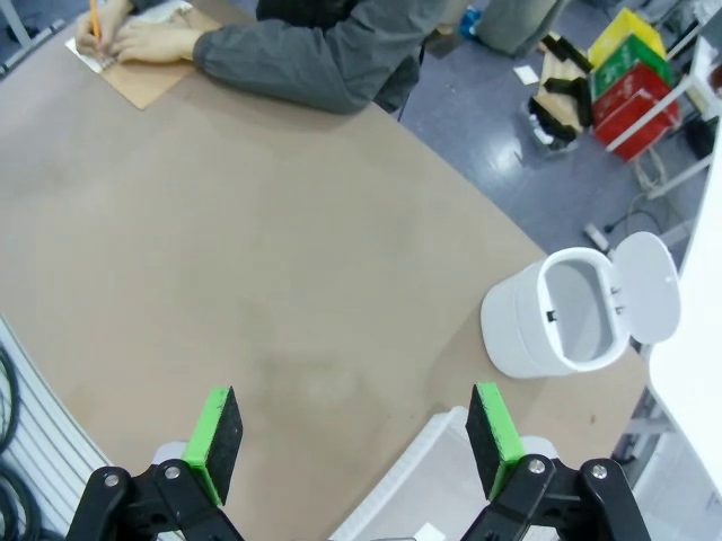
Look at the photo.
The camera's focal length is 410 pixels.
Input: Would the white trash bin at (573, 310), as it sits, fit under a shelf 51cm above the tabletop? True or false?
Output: True.
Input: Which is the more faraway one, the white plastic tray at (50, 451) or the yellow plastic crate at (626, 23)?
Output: The yellow plastic crate.
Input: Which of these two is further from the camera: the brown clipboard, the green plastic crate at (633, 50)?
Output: The green plastic crate.
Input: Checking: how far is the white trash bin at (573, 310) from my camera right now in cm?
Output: 48.3cm.
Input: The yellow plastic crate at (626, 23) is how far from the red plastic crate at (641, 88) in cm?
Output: 69.3cm.
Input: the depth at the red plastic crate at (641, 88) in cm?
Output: 150.2cm.
